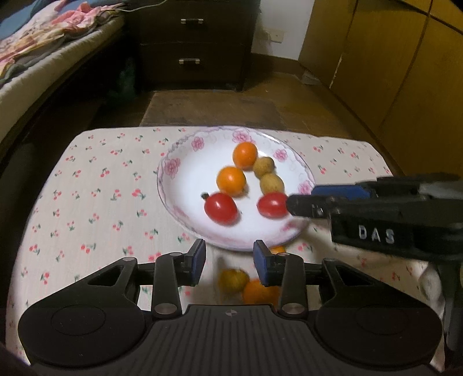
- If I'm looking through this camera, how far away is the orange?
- About 170 mm.
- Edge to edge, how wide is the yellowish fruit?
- It's about 29 mm across.
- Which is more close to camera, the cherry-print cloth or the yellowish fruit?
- The yellowish fruit is closest.
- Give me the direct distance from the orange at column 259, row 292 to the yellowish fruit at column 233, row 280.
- It's about 25 mm.
